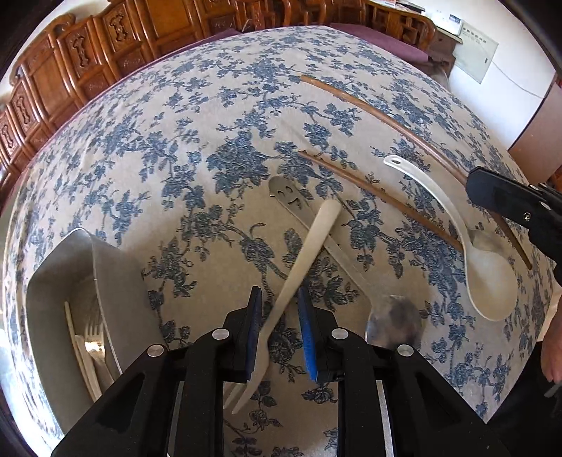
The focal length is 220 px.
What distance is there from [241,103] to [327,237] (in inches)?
7.12

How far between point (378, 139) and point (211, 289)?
19.6 cm

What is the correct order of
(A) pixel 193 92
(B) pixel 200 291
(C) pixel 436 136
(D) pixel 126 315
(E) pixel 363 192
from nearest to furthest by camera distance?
1. (D) pixel 126 315
2. (B) pixel 200 291
3. (E) pixel 363 192
4. (C) pixel 436 136
5. (A) pixel 193 92

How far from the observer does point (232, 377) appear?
2.56 inches

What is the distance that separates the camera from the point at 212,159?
17.2 centimetres

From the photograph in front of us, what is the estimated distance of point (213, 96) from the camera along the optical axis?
217 mm

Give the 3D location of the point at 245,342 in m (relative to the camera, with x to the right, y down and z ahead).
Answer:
(-0.014, 0.041, 0.077)

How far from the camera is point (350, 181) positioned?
0.16 metres

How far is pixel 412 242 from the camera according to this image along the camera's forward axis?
139 mm

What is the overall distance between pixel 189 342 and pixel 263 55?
0.41m

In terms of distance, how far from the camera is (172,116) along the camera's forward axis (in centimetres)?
20.8

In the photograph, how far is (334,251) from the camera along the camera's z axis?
13.9 cm

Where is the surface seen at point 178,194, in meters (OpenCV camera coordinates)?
(-0.084, -0.037, 0.162)

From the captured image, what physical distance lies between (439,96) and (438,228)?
0.28m

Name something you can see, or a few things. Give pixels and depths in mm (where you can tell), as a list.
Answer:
- white spoon (485, 267)
- grey tray (116, 267): 105 mm
- metal spoon (393, 320): 117 mm
- white plastic fork (309, 246): 137 mm

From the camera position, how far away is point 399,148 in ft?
0.57

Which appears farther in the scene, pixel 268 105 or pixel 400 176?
pixel 268 105

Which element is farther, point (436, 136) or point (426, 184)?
point (436, 136)
